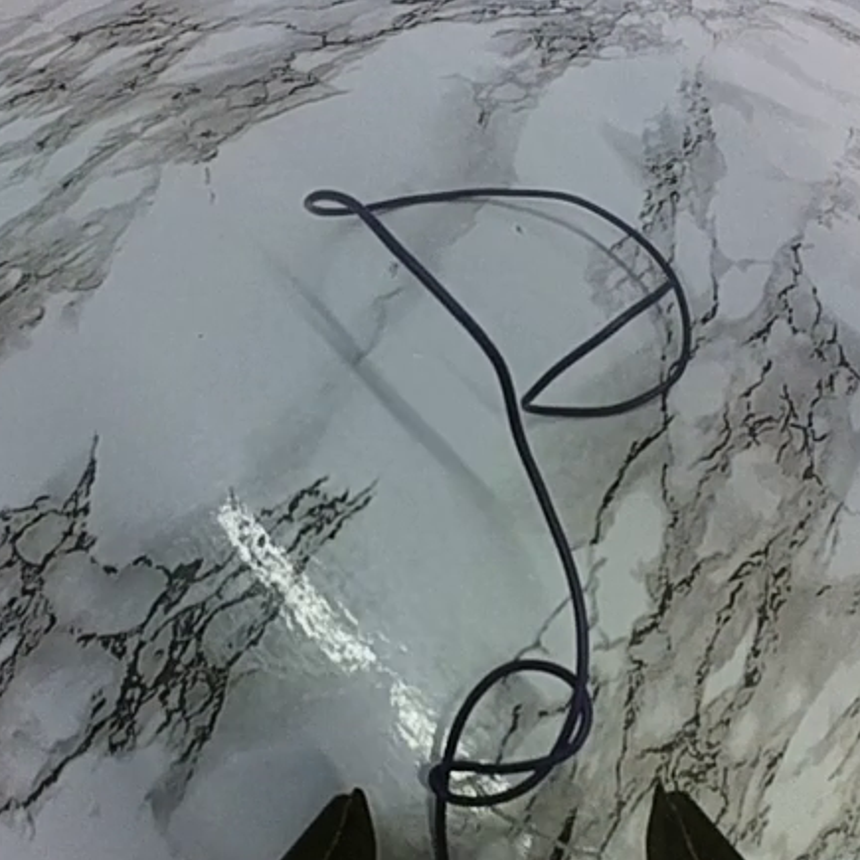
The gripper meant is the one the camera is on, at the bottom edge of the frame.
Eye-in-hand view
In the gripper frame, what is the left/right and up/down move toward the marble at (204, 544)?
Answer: left 58 mm; up 27 mm
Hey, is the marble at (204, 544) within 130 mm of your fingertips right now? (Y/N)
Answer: Y
